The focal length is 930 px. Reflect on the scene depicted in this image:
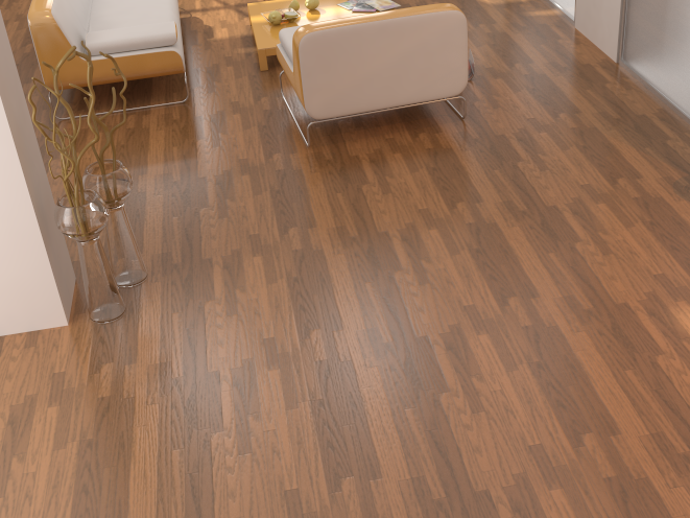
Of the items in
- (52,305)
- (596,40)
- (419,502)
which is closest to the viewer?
(419,502)

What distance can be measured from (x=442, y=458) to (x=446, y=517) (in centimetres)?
24

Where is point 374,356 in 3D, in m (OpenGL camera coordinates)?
(0.11, -0.36, -3.47)

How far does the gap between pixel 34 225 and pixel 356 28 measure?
1.97 metres

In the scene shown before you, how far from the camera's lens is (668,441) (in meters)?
2.98

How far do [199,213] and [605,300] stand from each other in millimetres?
1968

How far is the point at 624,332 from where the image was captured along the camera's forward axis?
136 inches

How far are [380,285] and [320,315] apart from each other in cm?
31

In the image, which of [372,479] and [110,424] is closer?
[372,479]

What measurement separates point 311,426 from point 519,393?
0.73m

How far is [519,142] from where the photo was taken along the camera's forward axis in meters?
4.86

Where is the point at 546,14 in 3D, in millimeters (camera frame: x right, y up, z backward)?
(1437, 1745, -6521)

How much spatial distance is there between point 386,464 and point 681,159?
2.48 m

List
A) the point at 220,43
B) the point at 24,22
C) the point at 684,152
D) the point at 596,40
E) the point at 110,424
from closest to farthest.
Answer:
the point at 110,424
the point at 684,152
the point at 596,40
the point at 220,43
the point at 24,22

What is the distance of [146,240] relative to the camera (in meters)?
4.32

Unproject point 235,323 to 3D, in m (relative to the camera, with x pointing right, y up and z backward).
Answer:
(-0.44, -0.26, -3.72)

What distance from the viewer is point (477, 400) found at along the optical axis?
322 cm

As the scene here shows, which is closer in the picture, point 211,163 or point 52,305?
point 52,305

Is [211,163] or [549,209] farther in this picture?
[211,163]

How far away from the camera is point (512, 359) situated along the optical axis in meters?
3.38

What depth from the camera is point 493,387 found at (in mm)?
3265

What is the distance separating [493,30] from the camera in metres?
6.32

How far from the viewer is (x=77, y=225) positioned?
3507mm
